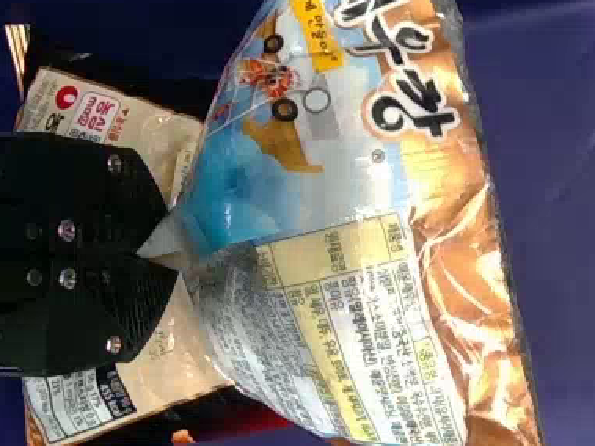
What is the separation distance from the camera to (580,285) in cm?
20.4

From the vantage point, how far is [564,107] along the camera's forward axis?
21.4 cm

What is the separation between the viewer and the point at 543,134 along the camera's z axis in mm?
215

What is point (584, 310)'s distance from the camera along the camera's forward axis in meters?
0.202

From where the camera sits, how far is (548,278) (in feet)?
0.683

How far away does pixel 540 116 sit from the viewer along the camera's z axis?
0.217m
